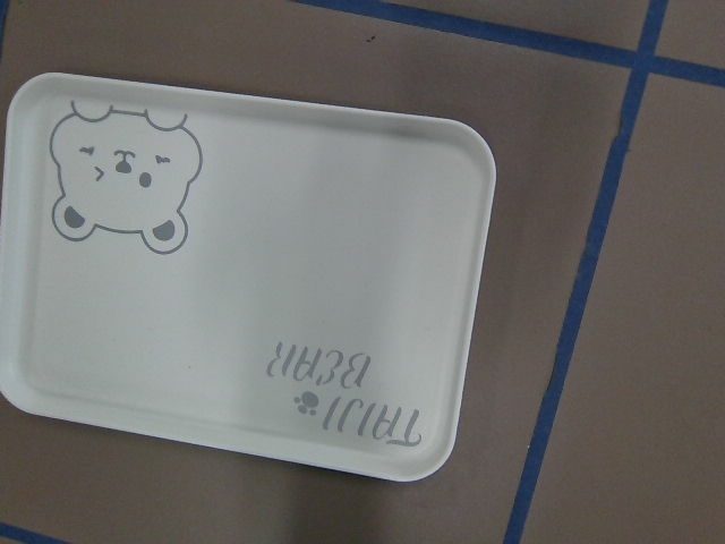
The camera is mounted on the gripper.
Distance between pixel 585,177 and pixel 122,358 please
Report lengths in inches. 12.4 inches
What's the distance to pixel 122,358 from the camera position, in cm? 34.8 centimetres
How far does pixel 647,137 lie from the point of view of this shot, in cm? 30.7 centimetres
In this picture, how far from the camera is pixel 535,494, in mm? 330 millimetres
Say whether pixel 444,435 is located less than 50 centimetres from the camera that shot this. Yes
